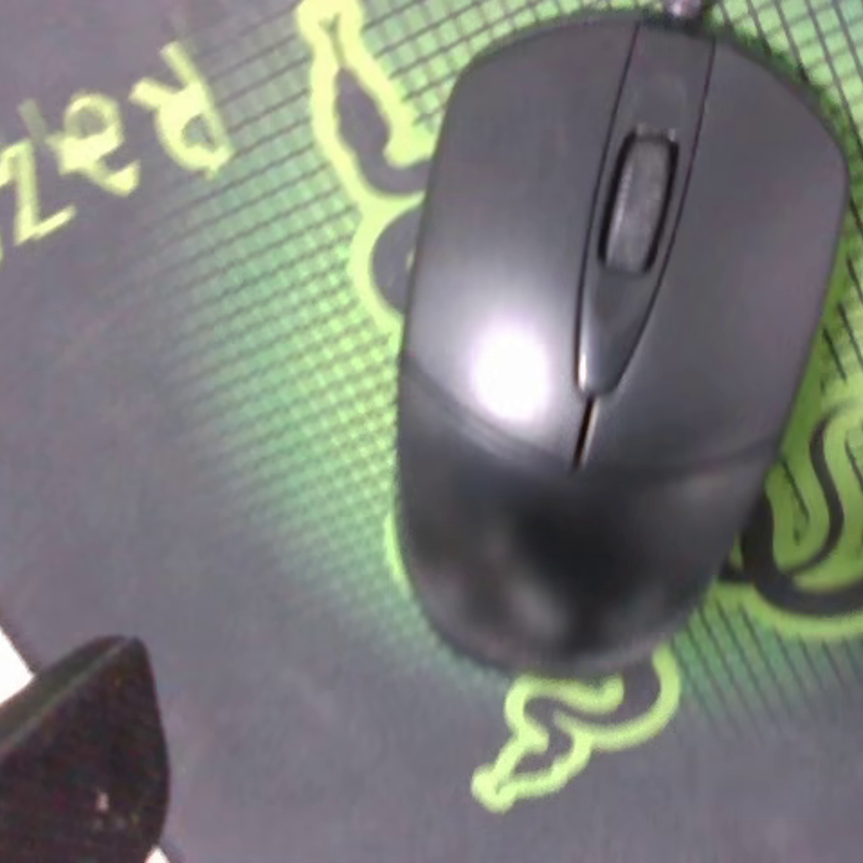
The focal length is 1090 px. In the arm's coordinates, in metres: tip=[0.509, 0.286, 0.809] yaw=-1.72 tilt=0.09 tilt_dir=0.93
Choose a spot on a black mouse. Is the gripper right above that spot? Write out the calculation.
Black mouse: at (606, 323)
Going straight down, the gripper lands at: (611, 559)
Error right in the image ≈ 0.000 m
Error up in the image ≈ 0.035 m
Image right, in the arm's axes = (cos(yaw), sin(yaw)) = (cos(-1.72), sin(-1.72)) = (-0.149, -0.989)
Image up, in the arm's axes = (-sin(yaw), cos(yaw)) = (0.989, -0.149)
Move = error right × image right + error up × image up = 0.000 × (-0.149, -0.989) + 0.035 × (0.989, -0.149) = (0.035, -0.005) m
New position = tip + move = (0.509, 0.286) + (0.035, -0.005) = (0.544, 0.281) m
Length of the move = √(0.035² + (-0.005)²) = 0.035 m
Lined up (within 0.02 m)? 0.035 ≥ 0.02, so no
